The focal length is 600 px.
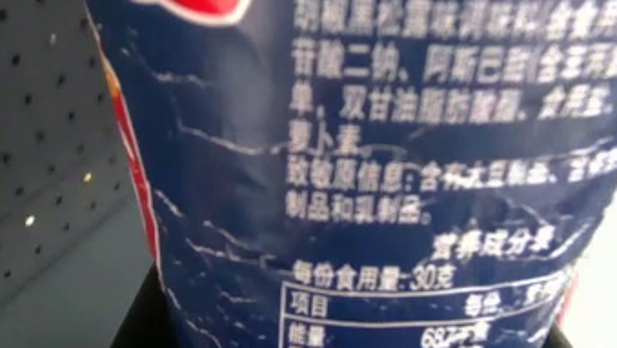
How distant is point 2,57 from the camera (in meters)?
0.302

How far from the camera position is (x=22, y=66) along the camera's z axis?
0.316m

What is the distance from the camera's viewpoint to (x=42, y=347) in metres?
0.334

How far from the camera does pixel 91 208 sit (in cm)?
40.2

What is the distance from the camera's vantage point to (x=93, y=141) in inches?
15.07

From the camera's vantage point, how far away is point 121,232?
410 millimetres

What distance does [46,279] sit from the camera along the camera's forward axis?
370 millimetres

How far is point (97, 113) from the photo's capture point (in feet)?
1.242

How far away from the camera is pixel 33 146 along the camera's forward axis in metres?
0.338
